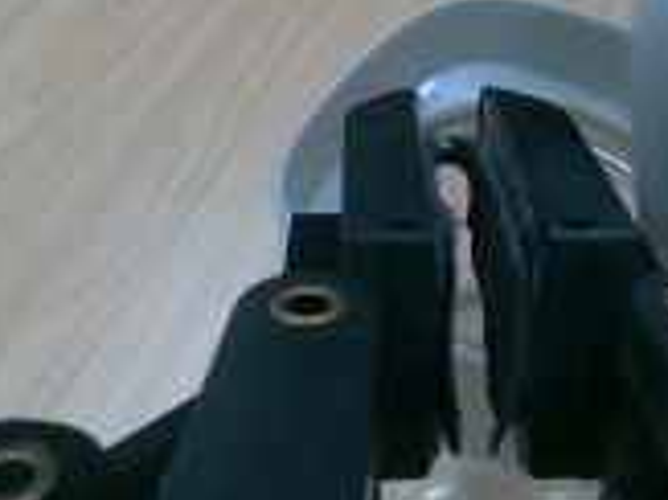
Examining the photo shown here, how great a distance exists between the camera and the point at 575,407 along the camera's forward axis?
3.21 inches

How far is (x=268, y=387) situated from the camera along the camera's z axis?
0.210ft

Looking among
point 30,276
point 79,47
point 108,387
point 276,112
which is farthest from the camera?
point 79,47

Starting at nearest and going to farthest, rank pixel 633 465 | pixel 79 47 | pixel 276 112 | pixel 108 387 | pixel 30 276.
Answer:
pixel 633 465 < pixel 108 387 < pixel 30 276 < pixel 276 112 < pixel 79 47

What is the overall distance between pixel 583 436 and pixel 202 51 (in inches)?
10.82

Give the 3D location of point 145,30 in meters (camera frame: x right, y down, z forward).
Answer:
(-0.072, -0.085, 0.343)

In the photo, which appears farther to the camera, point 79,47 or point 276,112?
point 79,47

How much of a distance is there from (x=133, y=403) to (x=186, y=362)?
0.02 metres

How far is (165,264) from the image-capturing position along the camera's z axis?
276 mm

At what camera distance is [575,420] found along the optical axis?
3.22 inches

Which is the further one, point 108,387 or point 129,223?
point 129,223

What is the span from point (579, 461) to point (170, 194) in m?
0.23

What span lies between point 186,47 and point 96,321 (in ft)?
0.39

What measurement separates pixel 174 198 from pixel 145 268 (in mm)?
27

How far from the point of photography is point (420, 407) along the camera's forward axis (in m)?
0.08

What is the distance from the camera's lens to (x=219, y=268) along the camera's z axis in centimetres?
27.3

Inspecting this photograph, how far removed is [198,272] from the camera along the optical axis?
27.3cm

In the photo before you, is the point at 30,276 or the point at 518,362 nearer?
the point at 518,362

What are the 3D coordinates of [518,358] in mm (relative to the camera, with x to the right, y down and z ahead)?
(17, 10, 84)

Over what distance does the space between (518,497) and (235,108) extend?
0.17 metres

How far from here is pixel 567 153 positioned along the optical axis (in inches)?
3.68

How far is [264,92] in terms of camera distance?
314 millimetres

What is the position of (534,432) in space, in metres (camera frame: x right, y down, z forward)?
(0.019, 0.017, 0.083)
